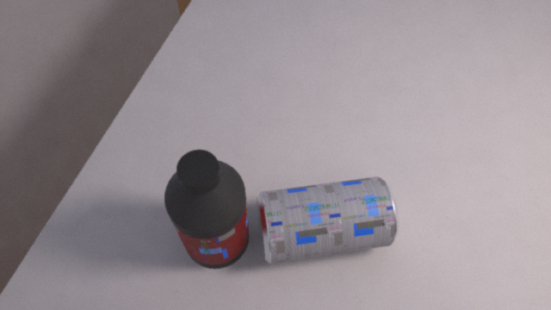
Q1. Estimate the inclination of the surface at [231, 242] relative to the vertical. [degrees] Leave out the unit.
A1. 0

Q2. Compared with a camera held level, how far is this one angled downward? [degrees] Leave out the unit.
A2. 60

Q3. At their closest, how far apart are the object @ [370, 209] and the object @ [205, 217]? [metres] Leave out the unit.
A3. 0.011

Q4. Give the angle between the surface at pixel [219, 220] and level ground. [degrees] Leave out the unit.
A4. 57

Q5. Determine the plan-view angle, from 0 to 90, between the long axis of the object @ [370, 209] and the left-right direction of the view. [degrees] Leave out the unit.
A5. 9

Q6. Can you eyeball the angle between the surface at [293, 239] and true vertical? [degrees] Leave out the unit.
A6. 45

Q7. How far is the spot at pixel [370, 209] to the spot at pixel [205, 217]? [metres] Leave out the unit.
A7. 0.148

